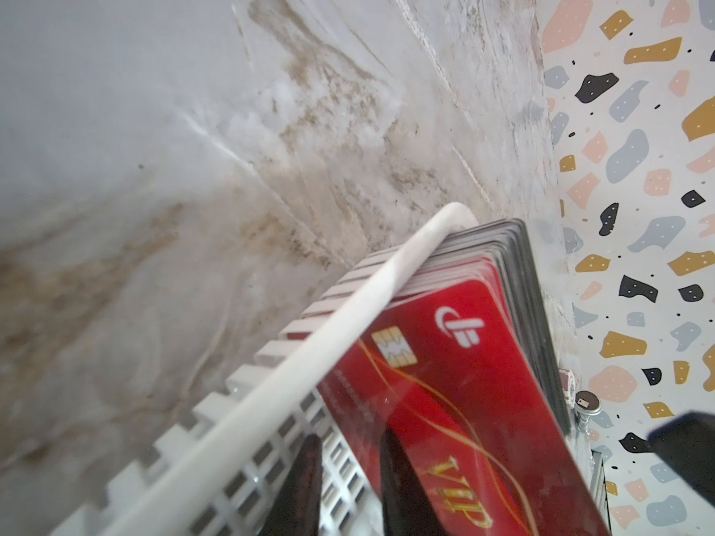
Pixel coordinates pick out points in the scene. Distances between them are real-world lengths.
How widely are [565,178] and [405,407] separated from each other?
0.505 metres

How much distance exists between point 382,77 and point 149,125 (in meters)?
0.107

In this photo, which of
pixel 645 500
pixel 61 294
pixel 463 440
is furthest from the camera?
pixel 645 500

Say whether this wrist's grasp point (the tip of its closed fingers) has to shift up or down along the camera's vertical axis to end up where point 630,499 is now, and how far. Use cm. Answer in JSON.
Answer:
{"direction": "down", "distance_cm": 29.5}

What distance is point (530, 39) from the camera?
14.03 inches

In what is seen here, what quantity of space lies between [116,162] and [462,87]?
212mm

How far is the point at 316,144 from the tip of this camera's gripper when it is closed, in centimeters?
9.8

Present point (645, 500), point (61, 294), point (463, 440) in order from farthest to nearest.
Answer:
point (645, 500) > point (463, 440) > point (61, 294)

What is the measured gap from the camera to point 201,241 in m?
0.079

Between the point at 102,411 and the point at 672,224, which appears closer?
the point at 102,411

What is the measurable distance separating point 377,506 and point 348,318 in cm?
9.5

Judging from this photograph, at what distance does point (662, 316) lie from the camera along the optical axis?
419 mm

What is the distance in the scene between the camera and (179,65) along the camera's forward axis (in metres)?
0.080

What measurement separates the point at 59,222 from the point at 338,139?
8.8 centimetres

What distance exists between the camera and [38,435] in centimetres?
5.4

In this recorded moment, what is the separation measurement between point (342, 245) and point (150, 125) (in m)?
0.066

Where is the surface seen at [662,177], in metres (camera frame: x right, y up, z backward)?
(0.387, 0.107, -0.396)

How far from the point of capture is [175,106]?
0.078m

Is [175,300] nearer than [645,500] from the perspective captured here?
Yes

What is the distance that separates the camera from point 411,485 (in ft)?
0.227

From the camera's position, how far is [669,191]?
0.395 m

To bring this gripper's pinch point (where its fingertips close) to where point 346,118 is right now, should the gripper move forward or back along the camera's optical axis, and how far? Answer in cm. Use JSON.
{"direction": "forward", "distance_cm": 3.1}

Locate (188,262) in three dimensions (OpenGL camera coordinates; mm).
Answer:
(-43, 1, -76)

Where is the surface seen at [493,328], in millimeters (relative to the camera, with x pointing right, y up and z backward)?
(30, -13, -68)

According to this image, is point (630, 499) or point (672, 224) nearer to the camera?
point (672, 224)

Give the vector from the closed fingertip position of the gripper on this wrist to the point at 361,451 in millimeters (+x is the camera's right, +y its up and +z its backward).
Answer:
(3, -4, -6)

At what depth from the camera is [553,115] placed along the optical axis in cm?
45.5
